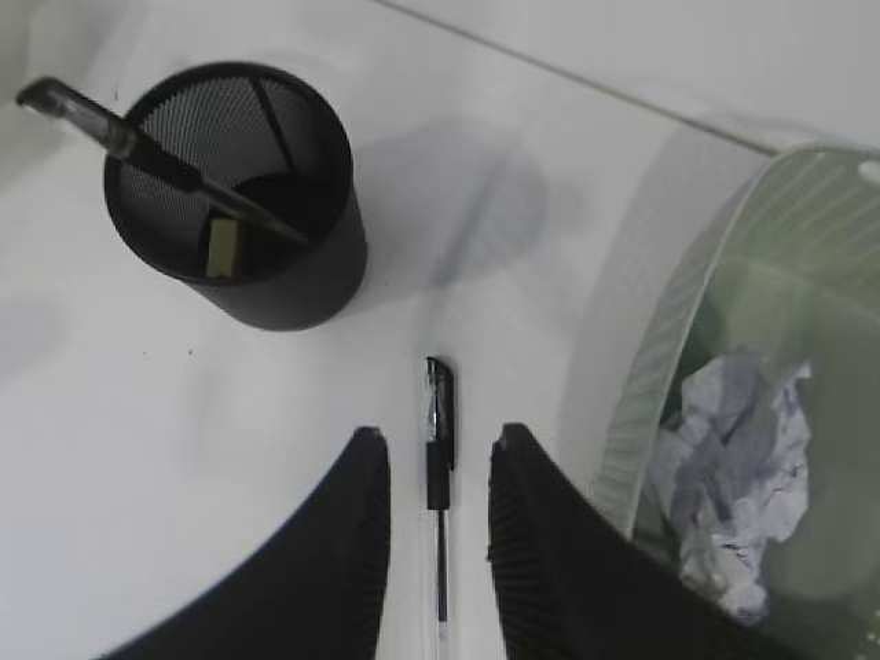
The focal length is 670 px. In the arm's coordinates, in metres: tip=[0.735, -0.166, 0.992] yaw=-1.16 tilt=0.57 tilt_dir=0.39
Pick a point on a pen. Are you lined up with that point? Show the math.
Pen: at (437, 384)
Going straight down, the gripper lands at: (423, 417)
Gap right in the image ≈ 0.007 m
Gap up in the image ≈ 0.016 m
Image right, in the arm's axes = (cos(yaw), sin(yaw)) = (cos(-1.16), sin(-1.16)) = (0.399, -0.917)
Image up, in the arm's axes = (-sin(yaw), cos(yaw)) = (0.917, 0.399)
Move = gap right × image right + gap up × image up = 0.007 × (0.399, -0.917) + 0.016 × (0.917, 0.399) = (0.017, 0.000) m
Target = tip + move = (0.735, -0.166) + (0.017, 0.000) = (0.752, -0.166) m
Distance to move = √(0.017² + 0.000²) = 0.017 m
Lined up (within 0.02 m)? 0.017 < 0.02, so yes
